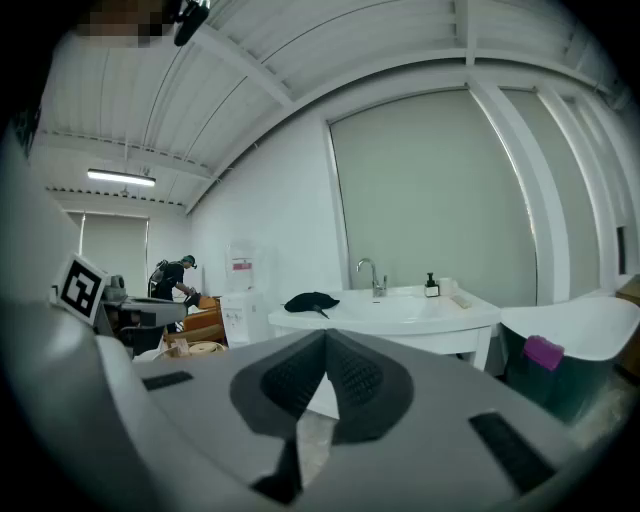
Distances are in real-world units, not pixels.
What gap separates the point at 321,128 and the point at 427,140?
3.310 ft

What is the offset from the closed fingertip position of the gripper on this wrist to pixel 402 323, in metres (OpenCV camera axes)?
(0.293, 0.205, 0.377)

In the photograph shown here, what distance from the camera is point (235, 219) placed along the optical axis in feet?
6.410

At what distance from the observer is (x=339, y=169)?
1.343 meters

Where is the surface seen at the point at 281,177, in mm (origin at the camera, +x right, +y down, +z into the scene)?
(-462, -821, 1506)

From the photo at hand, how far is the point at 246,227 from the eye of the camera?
178.0 centimetres

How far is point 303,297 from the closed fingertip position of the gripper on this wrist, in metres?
0.863

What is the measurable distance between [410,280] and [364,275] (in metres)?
0.354

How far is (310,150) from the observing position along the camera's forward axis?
1324mm

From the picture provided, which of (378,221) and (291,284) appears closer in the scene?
(378,221)

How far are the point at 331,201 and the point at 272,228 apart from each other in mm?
711

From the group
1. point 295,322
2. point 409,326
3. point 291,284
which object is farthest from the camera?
point 291,284

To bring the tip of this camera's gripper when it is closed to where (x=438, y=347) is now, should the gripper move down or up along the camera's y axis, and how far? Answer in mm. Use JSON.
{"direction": "down", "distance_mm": 289}

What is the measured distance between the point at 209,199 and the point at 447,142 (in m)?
3.868

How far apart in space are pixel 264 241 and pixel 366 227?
1.071 meters

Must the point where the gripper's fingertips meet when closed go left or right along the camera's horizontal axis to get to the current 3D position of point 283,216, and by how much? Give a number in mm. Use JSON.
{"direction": "left", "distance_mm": 396}

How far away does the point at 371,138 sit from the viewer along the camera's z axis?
118.6cm

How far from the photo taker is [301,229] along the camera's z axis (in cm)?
132.1

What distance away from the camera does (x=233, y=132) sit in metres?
1.592

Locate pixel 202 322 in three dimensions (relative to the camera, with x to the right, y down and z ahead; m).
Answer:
(-1.555, 0.893, 1.517)

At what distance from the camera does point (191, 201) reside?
9.517ft

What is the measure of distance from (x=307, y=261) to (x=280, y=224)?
50.5 cm

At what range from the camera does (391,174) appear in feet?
3.613

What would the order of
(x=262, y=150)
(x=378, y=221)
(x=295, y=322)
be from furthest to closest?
1. (x=262, y=150)
2. (x=378, y=221)
3. (x=295, y=322)

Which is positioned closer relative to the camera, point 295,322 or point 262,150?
point 295,322

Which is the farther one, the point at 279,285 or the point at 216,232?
the point at 216,232

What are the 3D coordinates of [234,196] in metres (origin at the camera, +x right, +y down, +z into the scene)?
(-1.369, -0.863, 2.027)
